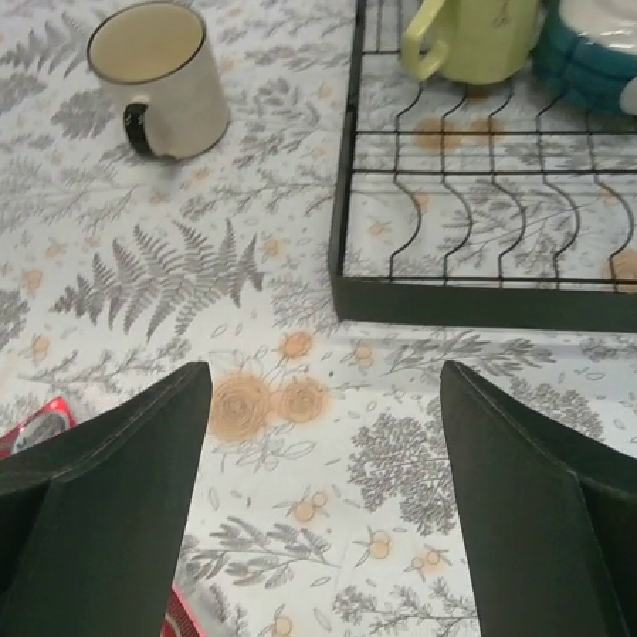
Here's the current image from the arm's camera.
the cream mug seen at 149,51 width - 3.1 in
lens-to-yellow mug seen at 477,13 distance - 15.2 in
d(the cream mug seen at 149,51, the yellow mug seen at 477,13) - 9.7 in
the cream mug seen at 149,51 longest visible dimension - 4.6 in
